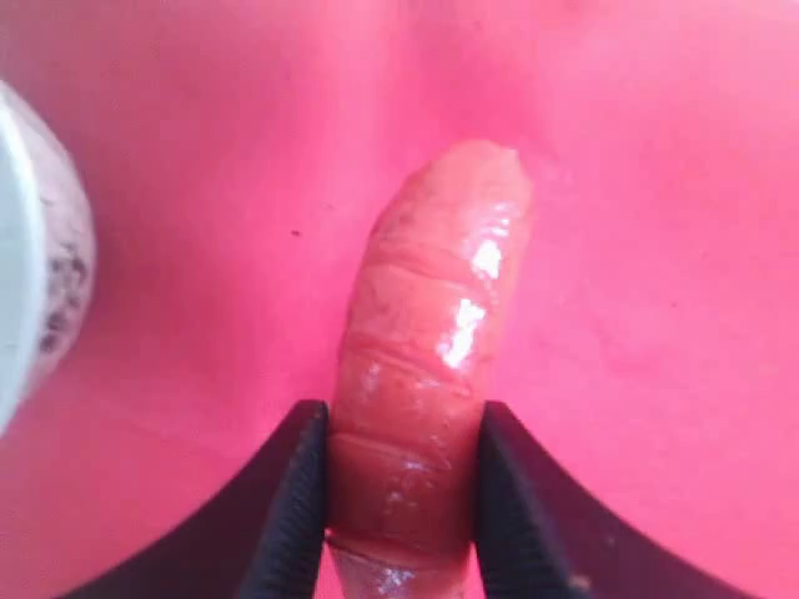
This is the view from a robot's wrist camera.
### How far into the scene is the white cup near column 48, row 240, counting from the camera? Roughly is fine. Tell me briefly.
The white cup near column 48, row 240 sits 0.13 m from the camera.

